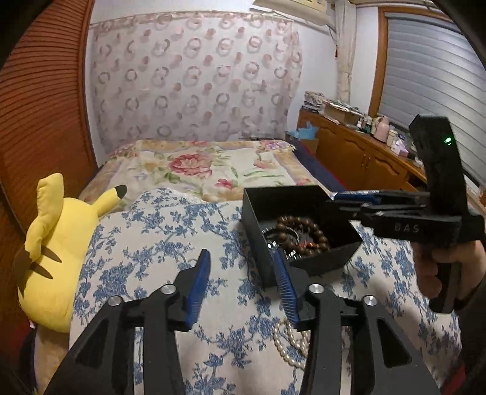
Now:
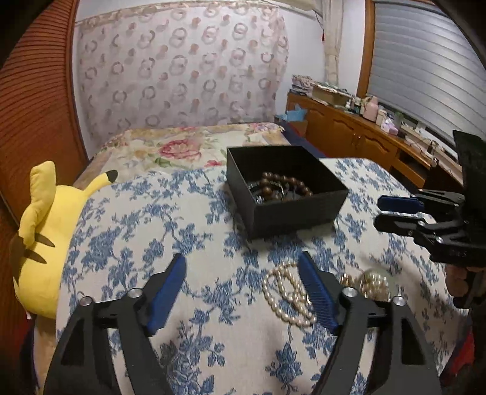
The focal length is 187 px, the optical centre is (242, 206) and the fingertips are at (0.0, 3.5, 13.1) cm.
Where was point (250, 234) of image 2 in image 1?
[263, 281]
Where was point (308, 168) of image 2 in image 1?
[322, 207]
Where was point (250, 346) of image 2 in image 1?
[258, 386]
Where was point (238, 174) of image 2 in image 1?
[253, 218]
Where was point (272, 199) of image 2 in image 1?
[287, 245]
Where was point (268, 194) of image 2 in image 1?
[283, 240]
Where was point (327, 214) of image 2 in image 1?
[338, 260]
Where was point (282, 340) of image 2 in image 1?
[288, 382]
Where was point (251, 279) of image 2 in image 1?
[263, 327]
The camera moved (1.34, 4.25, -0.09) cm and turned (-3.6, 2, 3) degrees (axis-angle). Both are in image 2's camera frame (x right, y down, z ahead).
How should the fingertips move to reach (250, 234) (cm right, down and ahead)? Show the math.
Match in image 1: (263, 281)
Lens distortion: too large to triangulate
Depth ≈ 20.7 cm
Right of the camera = (x − centre x) × depth ÷ focal length = (250 − 242) × 20.7 ÷ 187 = 0.9 cm
Down from the camera = (y − centre y) × depth ÷ focal length = (234 − 206) × 20.7 ÷ 187 = 3.1 cm
From the fingertips = (right, down, depth) − fingertips = (0.9, 3.1, 20.7) − (0.0, 3.5, 13.1) = (0.9, -0.4, 7.6) cm
Between the fingers? no
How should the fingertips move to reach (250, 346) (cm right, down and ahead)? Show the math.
Match in image 1: (258, 386)
Lens distortion: too large to triangulate
Depth ≈ 12.6 cm
Right of the camera ≈ 0.6 cm
Down from the camera ≈ 11.8 cm
From the fingertips = (right, down, depth) − fingertips = (0.6, 11.8, 12.6) − (0.0, 3.5, 13.1) = (0.6, 8.3, -0.5) cm
Between the fingers? no
